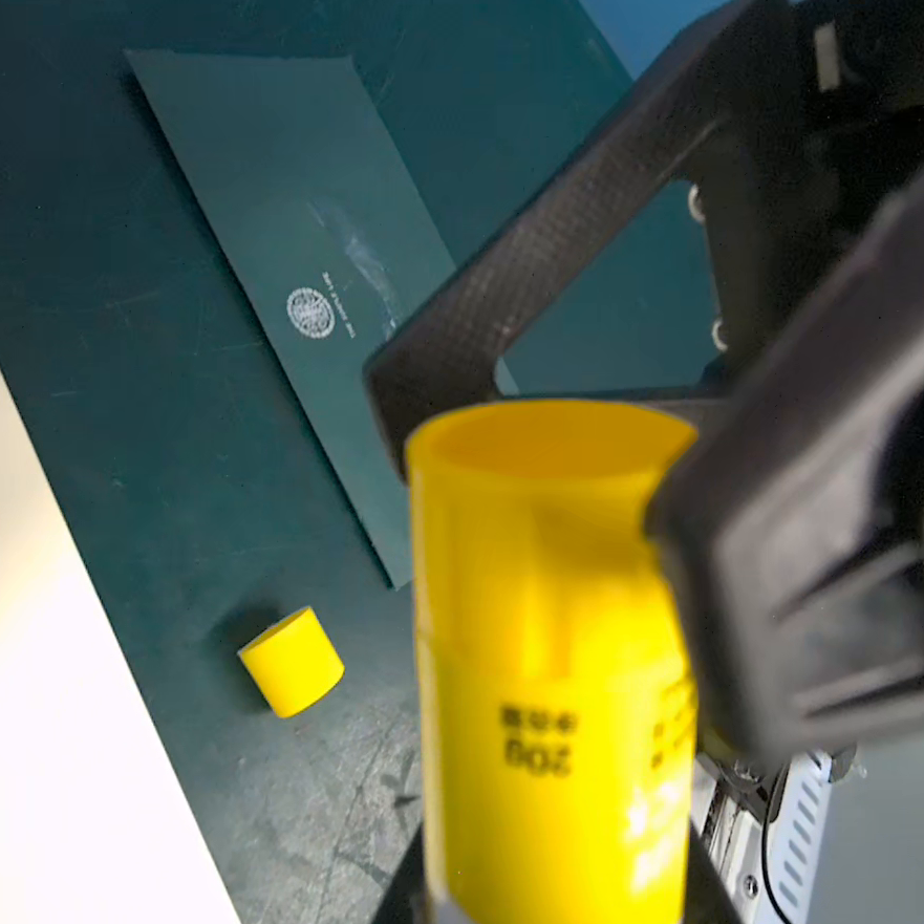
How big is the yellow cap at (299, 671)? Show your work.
Actual size ≈ 2.8 cm
Opposite edges: (271, 627), (319, 701)
Apparent size = sqrt((319 - 271)^2 + (701 - 627)^2) = 88 px
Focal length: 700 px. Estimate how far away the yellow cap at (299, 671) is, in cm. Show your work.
Depth = focal length * actual size / apparent size = 700 * 2.8 / 88 = 22.3 cm
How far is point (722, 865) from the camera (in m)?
0.341
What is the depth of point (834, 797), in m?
0.413
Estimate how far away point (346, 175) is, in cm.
31.7
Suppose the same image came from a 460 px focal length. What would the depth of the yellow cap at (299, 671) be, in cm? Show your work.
Depth = focal length * actual size / apparent size = 460 * 2.8 / 88 = 14.6 cm
